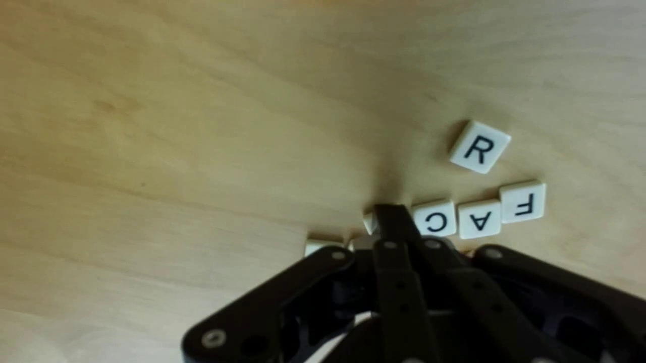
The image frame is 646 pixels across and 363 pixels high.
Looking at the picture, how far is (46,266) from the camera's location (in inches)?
7.65

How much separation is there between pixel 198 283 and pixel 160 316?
3.8 centimetres

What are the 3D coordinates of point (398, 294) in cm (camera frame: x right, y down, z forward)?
(1.8, 2.8, 9.4)

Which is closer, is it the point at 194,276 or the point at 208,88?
the point at 208,88

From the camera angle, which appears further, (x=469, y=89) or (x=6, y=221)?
(x=6, y=221)

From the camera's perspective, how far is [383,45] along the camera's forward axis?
136 mm

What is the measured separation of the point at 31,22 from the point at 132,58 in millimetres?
35

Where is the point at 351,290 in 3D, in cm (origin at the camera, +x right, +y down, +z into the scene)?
(0.9, 3.5, 12.2)

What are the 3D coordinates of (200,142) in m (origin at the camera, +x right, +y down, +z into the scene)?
(-0.053, -0.018, 0.157)

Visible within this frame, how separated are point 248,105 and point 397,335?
0.345ft

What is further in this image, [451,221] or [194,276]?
[194,276]

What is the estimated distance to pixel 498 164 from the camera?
161 mm

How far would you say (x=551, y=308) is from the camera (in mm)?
105

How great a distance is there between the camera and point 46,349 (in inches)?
9.14

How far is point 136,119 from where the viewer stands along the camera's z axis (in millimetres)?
152

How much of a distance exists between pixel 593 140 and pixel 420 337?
13.1 centimetres

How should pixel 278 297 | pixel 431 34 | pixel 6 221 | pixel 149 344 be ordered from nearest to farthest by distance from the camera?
pixel 278 297
pixel 431 34
pixel 6 221
pixel 149 344

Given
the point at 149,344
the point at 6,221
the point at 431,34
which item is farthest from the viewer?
the point at 149,344

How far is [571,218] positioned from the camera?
0.176 metres

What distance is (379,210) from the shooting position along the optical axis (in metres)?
0.159

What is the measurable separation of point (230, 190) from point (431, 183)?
0.091 meters

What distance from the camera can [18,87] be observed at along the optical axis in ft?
0.476

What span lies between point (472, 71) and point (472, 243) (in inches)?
3.42
